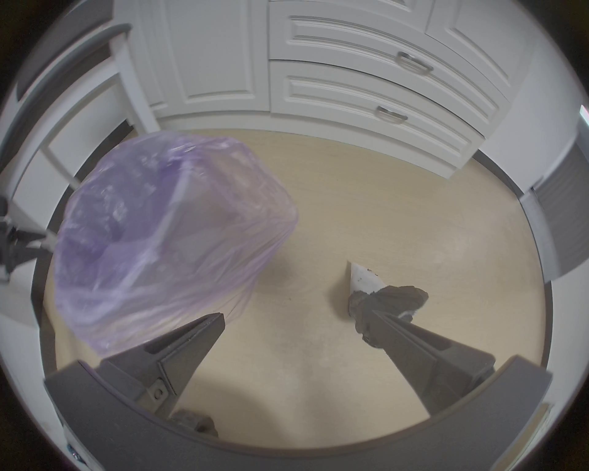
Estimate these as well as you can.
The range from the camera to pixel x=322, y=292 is 31.3 cm.
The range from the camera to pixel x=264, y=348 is 26.0 cm.
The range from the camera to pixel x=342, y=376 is 23.9 cm.
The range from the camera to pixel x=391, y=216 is 40.6 cm.
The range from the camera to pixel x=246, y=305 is 29.4 cm.
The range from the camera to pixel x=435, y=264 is 34.9 cm.
